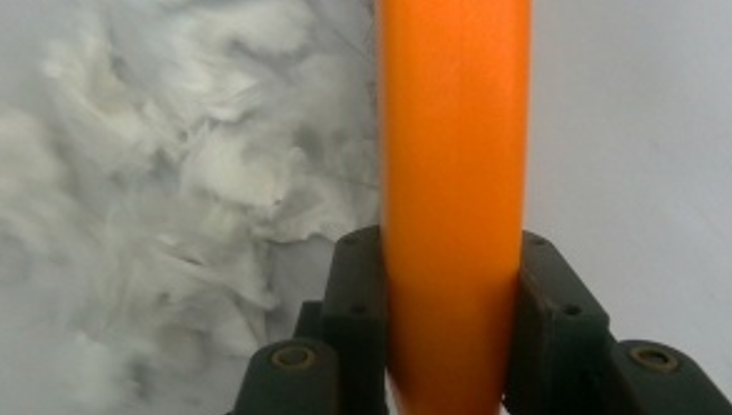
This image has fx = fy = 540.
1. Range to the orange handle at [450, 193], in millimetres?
Roughly 83mm from the viewpoint.
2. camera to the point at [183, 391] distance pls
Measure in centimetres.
I'd estimate 16.4cm.
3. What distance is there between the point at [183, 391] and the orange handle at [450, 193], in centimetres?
~12.1cm
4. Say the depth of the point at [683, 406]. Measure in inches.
2.3in or so.
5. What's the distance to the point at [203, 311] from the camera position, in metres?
The camera is 0.156m from the point at [203, 311].
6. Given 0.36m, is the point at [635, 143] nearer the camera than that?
Yes.
